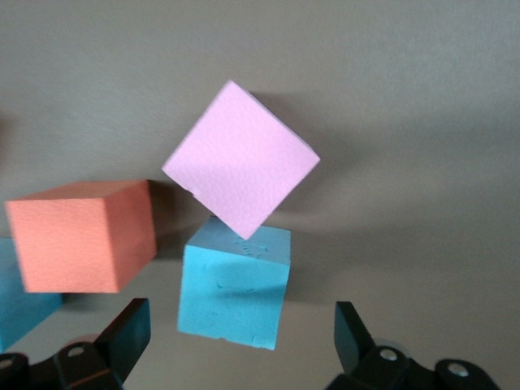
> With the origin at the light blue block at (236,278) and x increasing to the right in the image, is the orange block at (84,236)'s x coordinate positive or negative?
Negative
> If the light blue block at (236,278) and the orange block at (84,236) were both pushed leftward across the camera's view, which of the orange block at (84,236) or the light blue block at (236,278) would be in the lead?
The orange block
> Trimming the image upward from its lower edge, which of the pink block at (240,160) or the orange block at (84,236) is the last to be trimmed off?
The pink block
